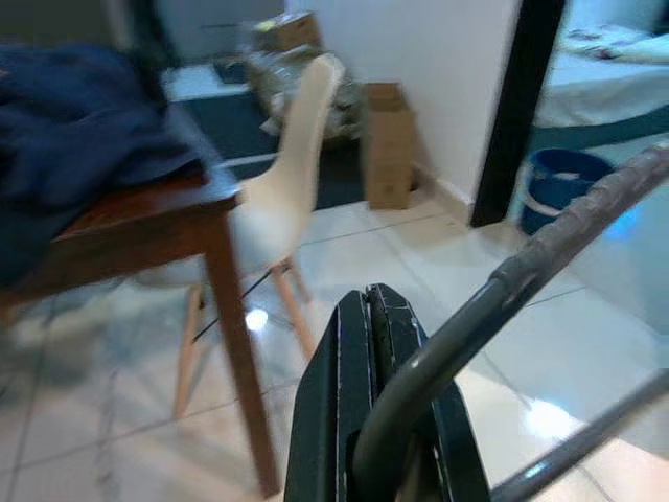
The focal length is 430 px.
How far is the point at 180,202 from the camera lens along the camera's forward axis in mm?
443

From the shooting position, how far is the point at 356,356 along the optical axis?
0.255 feet

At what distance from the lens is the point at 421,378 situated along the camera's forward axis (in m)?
0.06

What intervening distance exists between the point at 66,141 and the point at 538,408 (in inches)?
42.55

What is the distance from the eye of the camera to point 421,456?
2.57 inches

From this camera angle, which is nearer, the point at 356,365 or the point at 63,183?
the point at 356,365

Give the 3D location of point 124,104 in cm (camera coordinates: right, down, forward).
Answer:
(-23.8, -16.5, 47.9)

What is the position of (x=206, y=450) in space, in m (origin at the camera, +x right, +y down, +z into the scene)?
(-0.289, 0.444, 0.948)

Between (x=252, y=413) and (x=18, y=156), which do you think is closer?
(x=18, y=156)

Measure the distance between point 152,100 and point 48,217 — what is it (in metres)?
0.20

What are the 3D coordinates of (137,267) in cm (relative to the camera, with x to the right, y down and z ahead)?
(-21.2, 1.8, 45.5)

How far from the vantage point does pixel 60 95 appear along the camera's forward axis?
1.416 ft

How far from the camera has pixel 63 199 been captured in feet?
1.29

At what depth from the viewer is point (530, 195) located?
143.1cm

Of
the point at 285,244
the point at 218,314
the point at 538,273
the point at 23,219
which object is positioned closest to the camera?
the point at 538,273

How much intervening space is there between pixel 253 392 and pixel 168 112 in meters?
0.44

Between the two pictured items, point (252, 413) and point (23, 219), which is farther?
point (252, 413)

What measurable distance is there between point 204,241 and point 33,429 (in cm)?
84.2

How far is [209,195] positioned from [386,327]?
408mm

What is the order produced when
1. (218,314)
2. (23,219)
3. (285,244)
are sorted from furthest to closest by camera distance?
(285,244)
(218,314)
(23,219)

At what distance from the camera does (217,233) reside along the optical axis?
486 mm

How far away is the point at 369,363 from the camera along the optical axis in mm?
77

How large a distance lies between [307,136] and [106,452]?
81.3 centimetres
